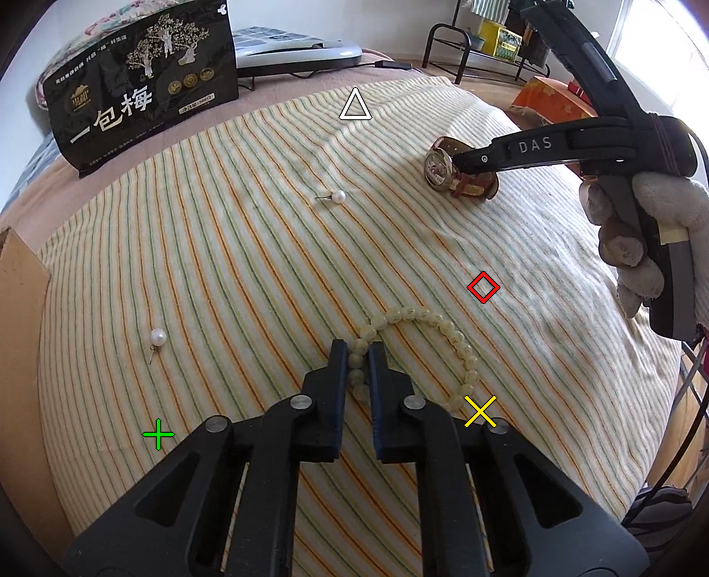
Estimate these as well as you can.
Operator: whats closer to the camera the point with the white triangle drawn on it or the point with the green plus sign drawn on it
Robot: Looks like the point with the green plus sign drawn on it.
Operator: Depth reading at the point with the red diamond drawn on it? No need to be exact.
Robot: 15 cm, roughly.
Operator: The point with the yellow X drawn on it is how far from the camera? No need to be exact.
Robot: Somewhere near 11 cm.
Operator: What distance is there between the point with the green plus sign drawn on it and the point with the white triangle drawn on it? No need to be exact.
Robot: Straight line: 32 cm.
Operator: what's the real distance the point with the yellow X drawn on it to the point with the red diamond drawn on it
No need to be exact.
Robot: About 7 cm.
